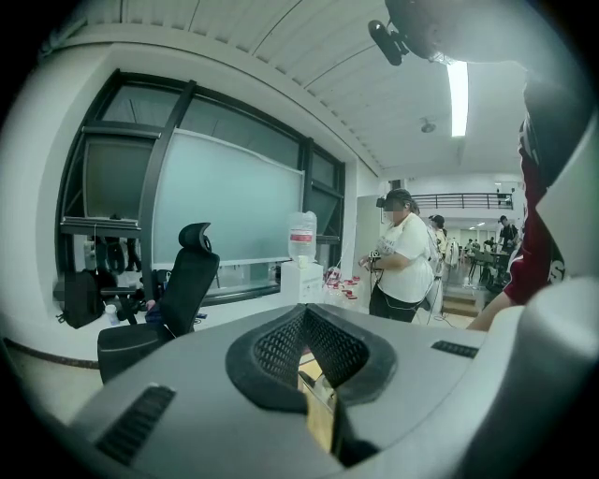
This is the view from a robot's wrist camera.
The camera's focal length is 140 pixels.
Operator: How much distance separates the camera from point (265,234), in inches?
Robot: About 62.3 in
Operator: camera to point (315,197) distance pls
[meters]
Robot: About 2.098 m
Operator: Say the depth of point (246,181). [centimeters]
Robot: About 138.1 cm
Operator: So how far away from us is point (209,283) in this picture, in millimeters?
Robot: About 607 mm
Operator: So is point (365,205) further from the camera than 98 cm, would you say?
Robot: Yes
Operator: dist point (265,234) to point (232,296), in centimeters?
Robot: About 76.2 cm
